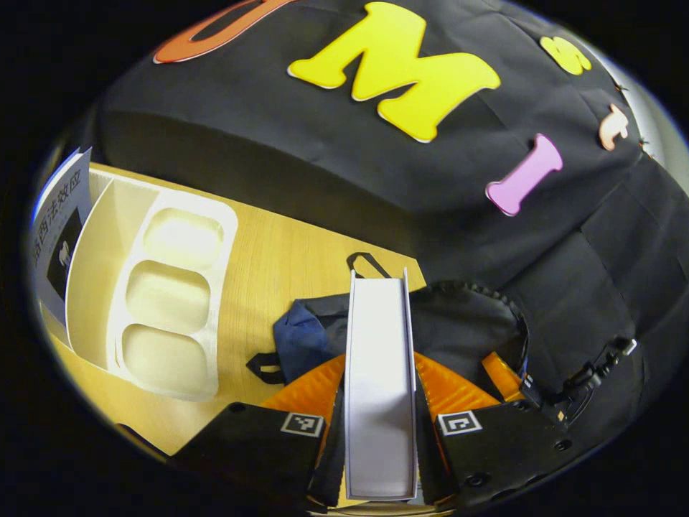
More than 20 cm between the camera and the wooden table @ (283, 251)? True or false? true
How much distance separates the camera from the book @ (378, 323)? A rough figure will do. 13 cm
The point at (252, 278) and the point at (471, 208): which is further from the camera? the point at (471, 208)
What's the camera's distance to the point at (244, 383)? A rough figure will do. 28 cm
